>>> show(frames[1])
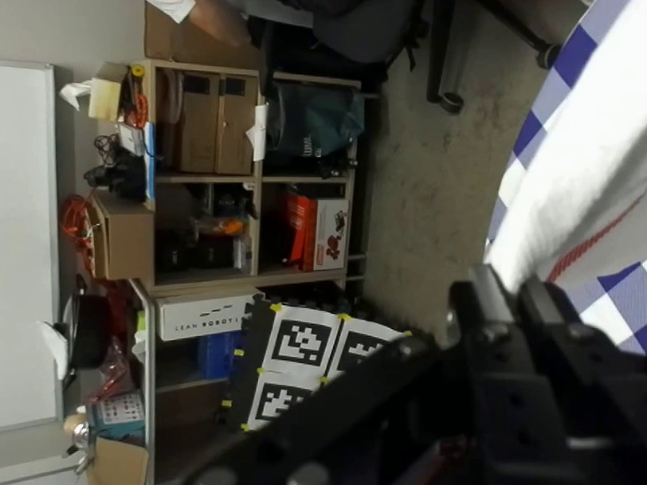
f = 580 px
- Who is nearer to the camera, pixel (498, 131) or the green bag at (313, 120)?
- Pixel (498, 131) sits closer.
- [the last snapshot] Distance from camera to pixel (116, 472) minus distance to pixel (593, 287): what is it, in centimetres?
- Pixel (116, 472) is farther by 144 centimetres.
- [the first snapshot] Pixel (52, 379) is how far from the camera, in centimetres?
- It's roughly 216 centimetres from the lens.
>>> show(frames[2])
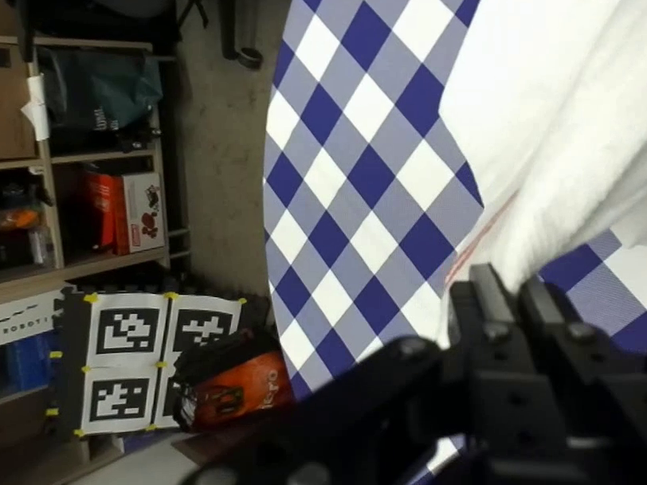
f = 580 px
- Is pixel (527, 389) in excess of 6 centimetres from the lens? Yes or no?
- yes
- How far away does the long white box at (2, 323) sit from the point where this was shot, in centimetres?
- 179 centimetres.
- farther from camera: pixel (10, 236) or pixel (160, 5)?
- The more distant is pixel (10, 236).
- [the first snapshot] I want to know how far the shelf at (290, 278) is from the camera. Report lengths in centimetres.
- About 214 centimetres from the camera.
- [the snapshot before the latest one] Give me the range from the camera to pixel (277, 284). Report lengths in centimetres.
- It's 214 centimetres away.
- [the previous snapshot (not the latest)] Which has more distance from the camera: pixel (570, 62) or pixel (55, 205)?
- Pixel (55, 205).
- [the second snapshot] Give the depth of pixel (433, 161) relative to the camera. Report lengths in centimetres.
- The camera is 46 centimetres from pixel (433, 161).
